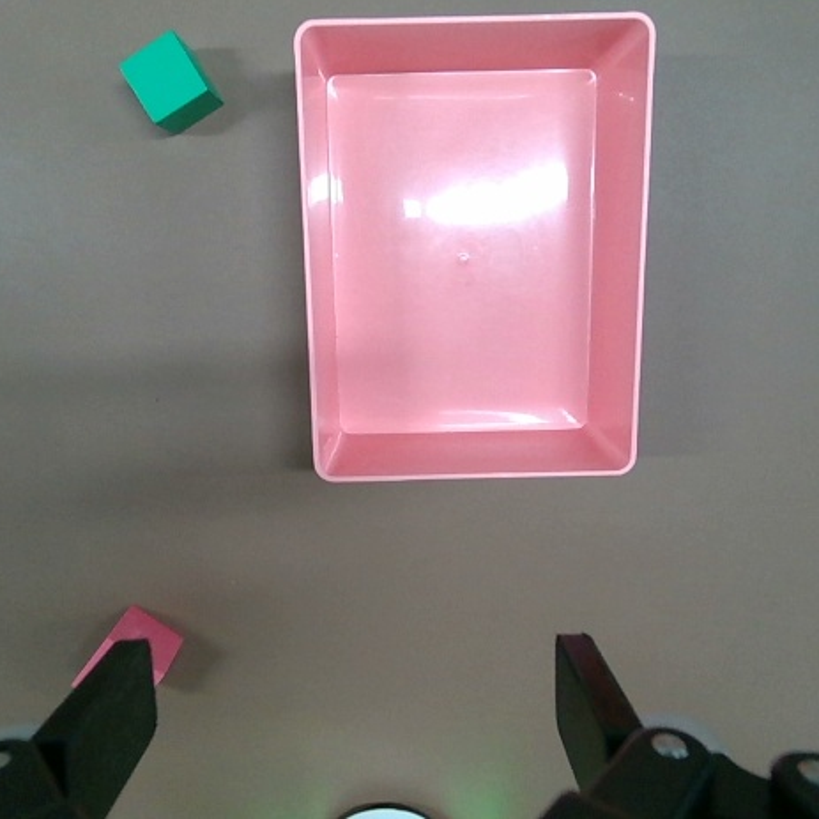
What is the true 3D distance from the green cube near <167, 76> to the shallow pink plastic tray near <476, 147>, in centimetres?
about 24.3 cm

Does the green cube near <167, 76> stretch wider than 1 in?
yes

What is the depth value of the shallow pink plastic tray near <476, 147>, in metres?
about 0.557 m

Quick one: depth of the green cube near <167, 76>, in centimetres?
about 50.1 cm

